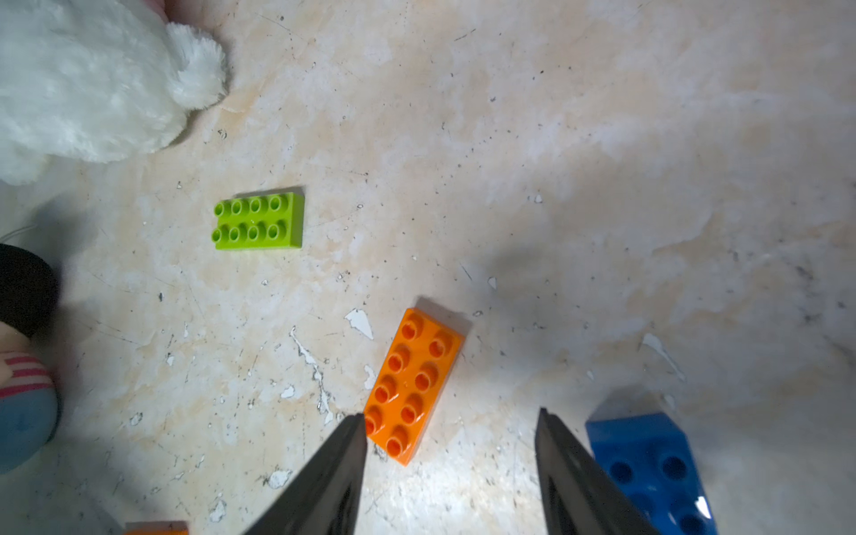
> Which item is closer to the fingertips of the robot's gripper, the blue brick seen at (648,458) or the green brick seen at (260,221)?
The blue brick
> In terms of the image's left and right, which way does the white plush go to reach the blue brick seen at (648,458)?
Right
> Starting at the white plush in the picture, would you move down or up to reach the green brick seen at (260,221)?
Down
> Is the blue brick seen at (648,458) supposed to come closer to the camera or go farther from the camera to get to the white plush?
Farther
